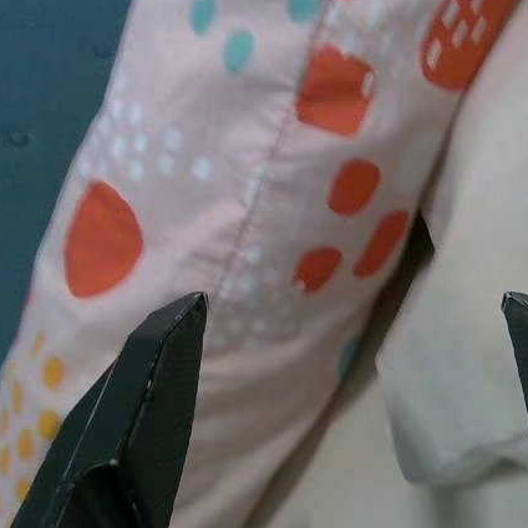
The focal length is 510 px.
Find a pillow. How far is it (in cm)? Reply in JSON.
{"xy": [259, 150], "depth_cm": 18.3}
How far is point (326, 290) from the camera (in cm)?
20.9
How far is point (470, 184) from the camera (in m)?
0.164
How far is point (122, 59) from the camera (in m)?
0.227
